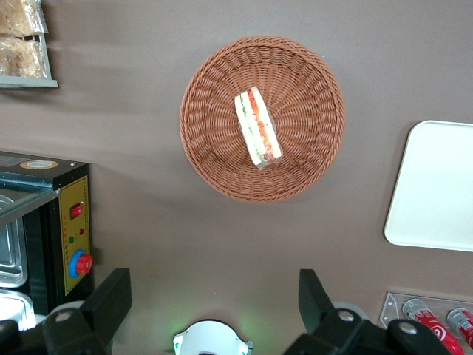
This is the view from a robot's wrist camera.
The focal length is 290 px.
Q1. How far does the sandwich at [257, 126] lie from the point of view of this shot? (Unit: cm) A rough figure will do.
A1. Somewhere near 48 centimeters.

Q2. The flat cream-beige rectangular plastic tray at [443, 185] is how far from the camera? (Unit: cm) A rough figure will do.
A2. It's roughly 58 centimeters from the lens.

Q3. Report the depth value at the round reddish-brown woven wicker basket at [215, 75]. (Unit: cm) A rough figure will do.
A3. About 51 centimeters from the camera.

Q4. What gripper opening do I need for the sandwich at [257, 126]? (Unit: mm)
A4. I'd put it at 53 millimeters.

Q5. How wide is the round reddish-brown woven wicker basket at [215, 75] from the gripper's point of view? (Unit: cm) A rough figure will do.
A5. About 29 centimeters, judging by the image.

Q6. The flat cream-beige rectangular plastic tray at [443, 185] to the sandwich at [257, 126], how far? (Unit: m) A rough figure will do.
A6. About 0.41 meters, straight-line.

